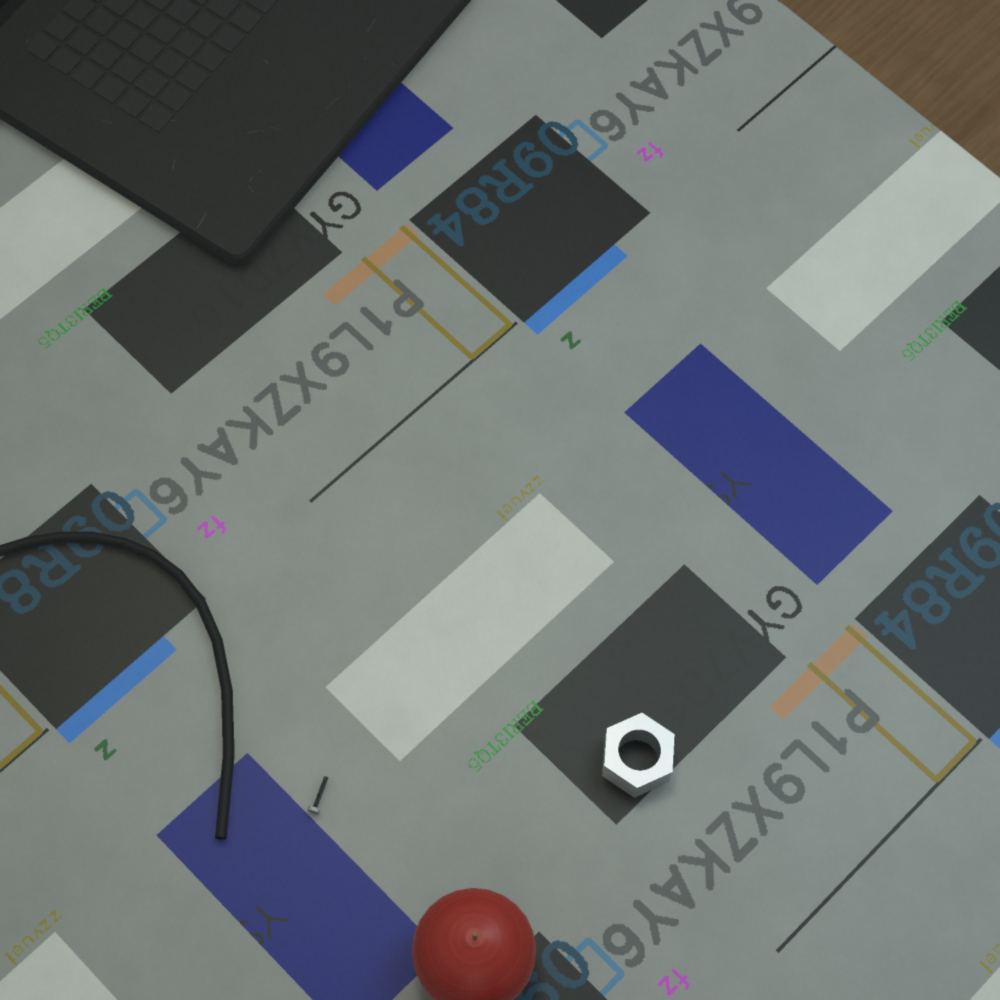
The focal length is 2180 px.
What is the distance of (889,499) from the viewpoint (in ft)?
4.350

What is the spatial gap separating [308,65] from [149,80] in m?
0.104

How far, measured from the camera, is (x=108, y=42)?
1.433 m

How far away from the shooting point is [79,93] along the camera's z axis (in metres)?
1.416

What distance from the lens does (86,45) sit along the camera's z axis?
4.693 feet

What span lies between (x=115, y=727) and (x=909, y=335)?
0.547 meters

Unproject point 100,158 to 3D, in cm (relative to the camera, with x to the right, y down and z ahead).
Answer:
(-25.6, -21.9, 139.7)

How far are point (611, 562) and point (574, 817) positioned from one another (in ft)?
0.522

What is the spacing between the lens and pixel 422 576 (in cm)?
129.8

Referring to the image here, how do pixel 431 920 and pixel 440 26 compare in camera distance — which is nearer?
pixel 431 920

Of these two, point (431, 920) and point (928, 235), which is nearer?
point (431, 920)

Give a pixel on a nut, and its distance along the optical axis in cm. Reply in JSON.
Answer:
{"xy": [646, 734], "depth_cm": 124.7}

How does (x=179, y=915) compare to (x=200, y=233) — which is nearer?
(x=179, y=915)

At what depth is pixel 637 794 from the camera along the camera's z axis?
48.92 inches

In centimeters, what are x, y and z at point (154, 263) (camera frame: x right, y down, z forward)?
(-21.9, -15.0, 138.0)

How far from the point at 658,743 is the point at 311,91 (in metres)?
0.492

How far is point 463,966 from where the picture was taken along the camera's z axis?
3.760ft

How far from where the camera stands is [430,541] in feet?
4.290
